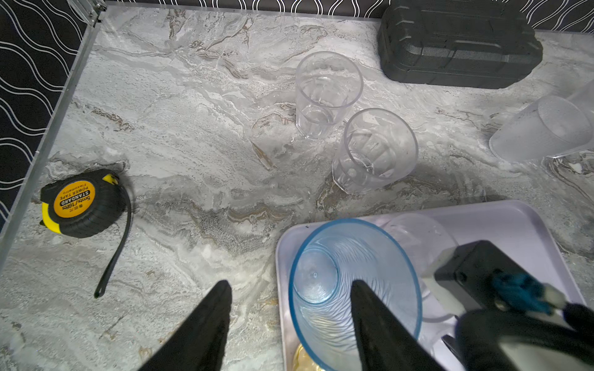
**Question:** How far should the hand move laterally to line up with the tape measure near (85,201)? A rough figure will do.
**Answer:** Lining my fingers up with the tape measure near (85,201) takes a sideways move of 23 centimeters left.

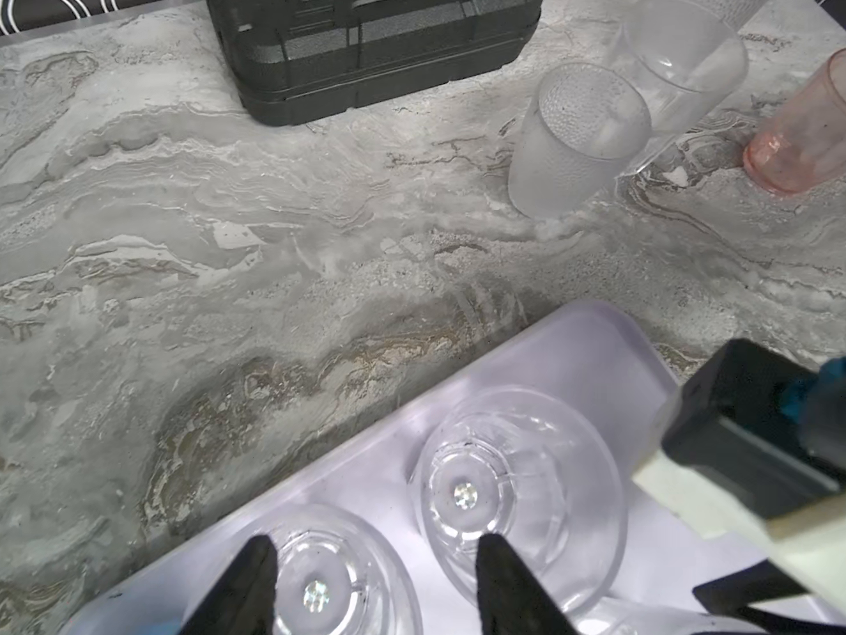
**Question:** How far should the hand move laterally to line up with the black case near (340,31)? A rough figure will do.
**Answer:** Lining my fingers up with the black case near (340,31) takes a sideways move of 3 centimeters left.

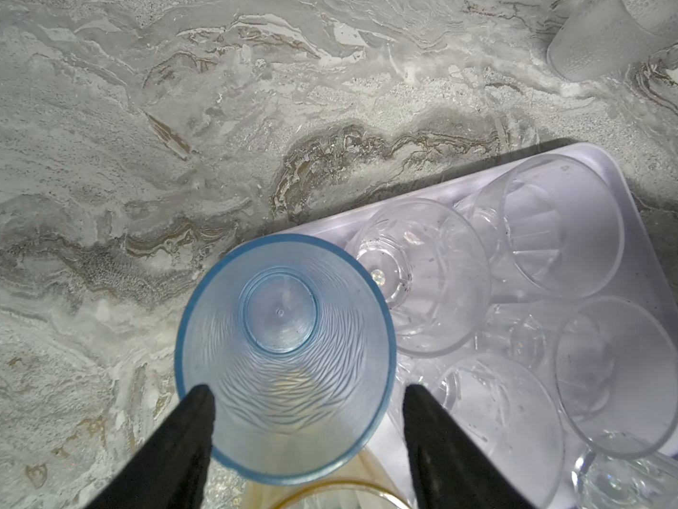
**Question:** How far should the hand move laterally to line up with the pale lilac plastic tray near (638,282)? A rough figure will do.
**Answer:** Lining my fingers up with the pale lilac plastic tray near (638,282) takes a sideways move of 30 centimeters right.

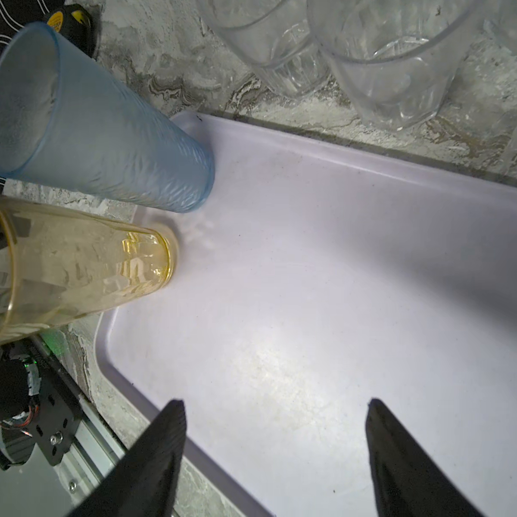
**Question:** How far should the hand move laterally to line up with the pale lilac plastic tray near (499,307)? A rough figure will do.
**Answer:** Lining my fingers up with the pale lilac plastic tray near (499,307) takes a sideways move of 13 centimeters right.

